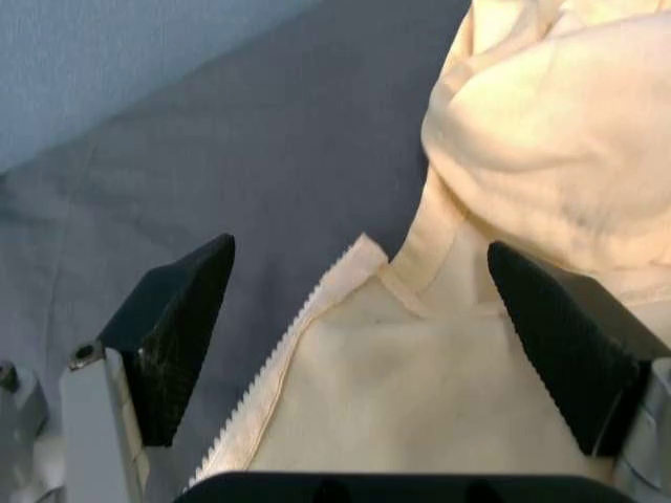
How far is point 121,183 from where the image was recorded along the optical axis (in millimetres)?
238

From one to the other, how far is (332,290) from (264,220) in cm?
6.0

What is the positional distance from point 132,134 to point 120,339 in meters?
0.227

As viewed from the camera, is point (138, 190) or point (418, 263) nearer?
point (418, 263)

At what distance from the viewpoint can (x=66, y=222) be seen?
0.233 meters

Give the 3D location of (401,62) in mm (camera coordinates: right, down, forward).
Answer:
(44, -93, 218)

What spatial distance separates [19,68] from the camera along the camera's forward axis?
9.44 inches

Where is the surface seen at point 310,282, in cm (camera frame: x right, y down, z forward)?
(-1.1, 1.1, 17.4)

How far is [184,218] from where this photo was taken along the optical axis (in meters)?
0.211

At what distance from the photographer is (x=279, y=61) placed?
253mm

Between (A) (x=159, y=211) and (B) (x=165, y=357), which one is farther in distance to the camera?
(A) (x=159, y=211)

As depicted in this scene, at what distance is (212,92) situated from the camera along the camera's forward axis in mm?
257

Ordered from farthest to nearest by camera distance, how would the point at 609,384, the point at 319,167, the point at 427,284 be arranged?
the point at 319,167 → the point at 427,284 → the point at 609,384

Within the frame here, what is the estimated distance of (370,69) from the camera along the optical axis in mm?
223

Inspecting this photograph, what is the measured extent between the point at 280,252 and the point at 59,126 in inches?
8.87

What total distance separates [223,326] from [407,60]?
16.5cm

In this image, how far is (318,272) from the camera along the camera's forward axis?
0.175 meters

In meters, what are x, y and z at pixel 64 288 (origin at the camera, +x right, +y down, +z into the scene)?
(-0.167, 0.016, 0.210)

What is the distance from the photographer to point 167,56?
267 millimetres

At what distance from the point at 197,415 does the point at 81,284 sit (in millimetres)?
111

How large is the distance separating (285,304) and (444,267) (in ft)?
0.258

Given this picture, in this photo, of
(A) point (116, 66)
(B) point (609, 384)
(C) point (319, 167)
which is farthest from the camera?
(A) point (116, 66)
